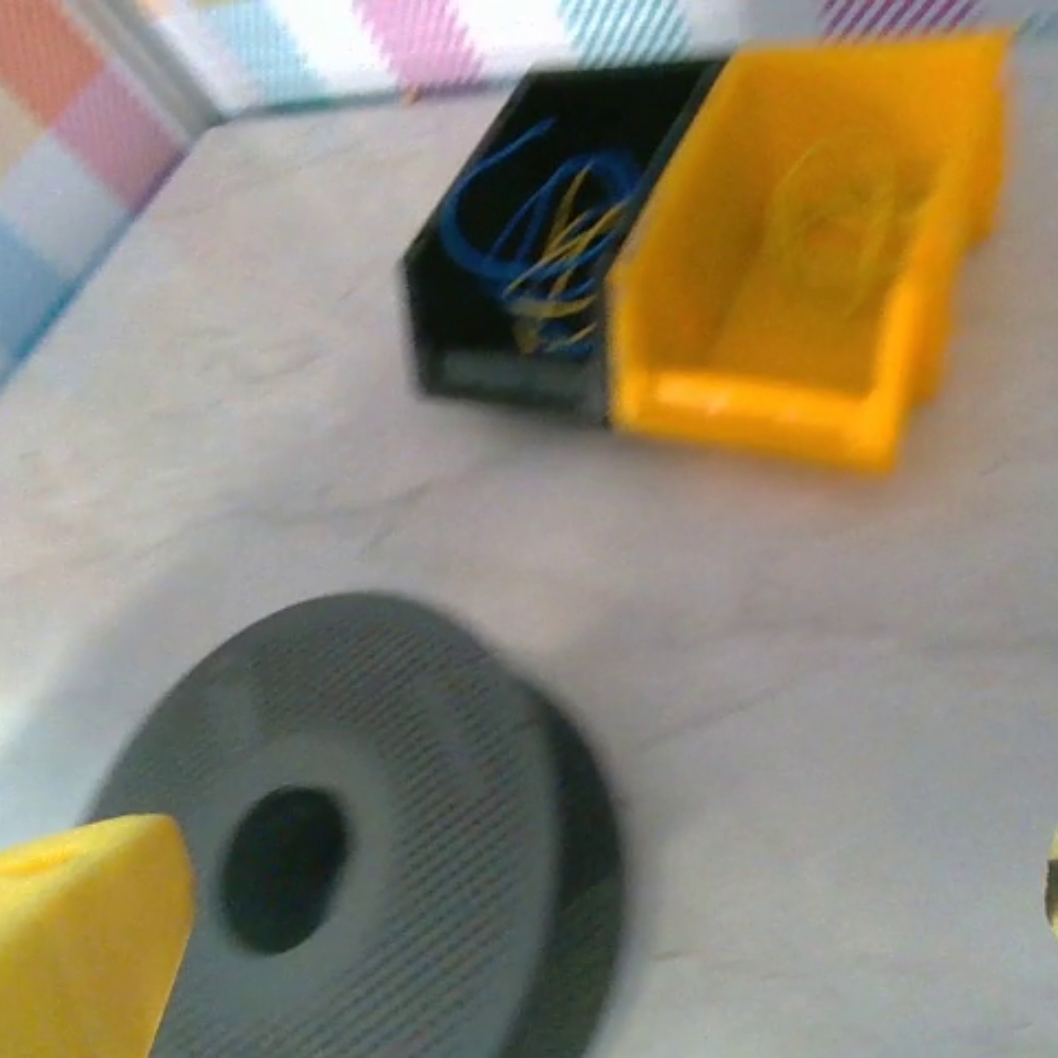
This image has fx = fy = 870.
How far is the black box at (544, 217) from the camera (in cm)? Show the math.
Physical span ≈ 18.1 cm
Edge pixels: (484, 402), (593, 69)
Span in the image = sqrt((593 - 484)^2 + (402 - 69)^2) = 350 px
Depth = focal length * physical span / span in the image = 870 * 18.1 / 350 = 45.0 cm
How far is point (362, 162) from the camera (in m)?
0.64
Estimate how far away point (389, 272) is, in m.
0.56
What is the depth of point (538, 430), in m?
0.43
